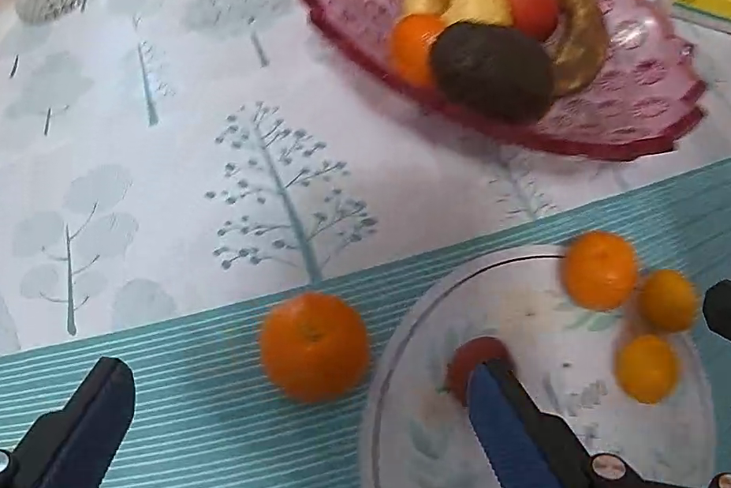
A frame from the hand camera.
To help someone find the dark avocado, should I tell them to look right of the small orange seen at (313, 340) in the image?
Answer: yes
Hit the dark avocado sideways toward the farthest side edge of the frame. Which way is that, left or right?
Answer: left
